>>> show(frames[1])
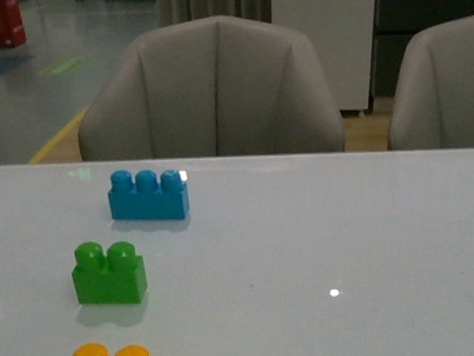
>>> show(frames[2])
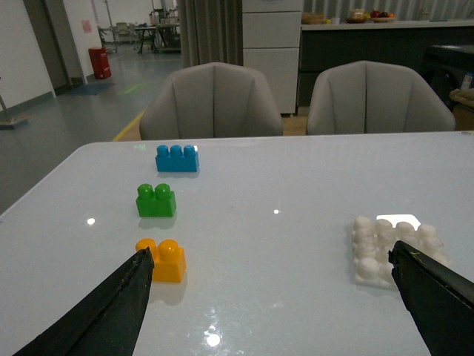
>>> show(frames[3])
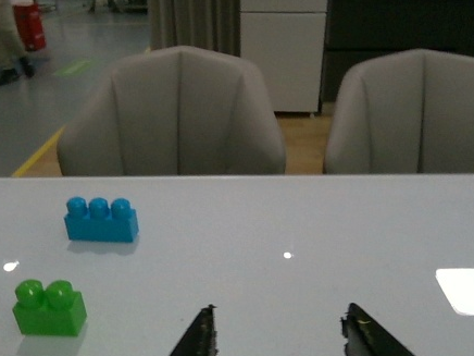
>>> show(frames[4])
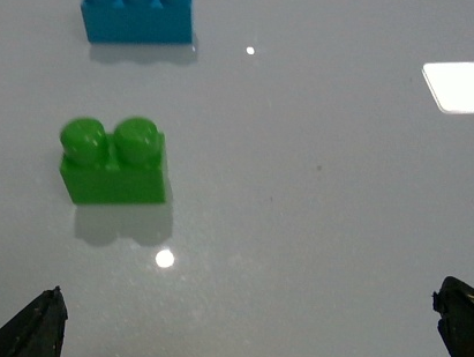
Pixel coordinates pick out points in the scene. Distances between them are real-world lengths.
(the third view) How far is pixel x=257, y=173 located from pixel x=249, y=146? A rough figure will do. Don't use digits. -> Six centimetres.
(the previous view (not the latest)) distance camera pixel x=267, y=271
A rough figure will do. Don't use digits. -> Fifty-six centimetres.
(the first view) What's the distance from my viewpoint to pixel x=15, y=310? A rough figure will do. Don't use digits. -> Fifty-five centimetres.
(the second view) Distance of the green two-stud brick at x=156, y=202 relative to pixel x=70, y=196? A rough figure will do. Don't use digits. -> Twenty-three centimetres.
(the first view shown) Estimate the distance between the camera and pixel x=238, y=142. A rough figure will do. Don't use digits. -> One hundred eight centimetres.
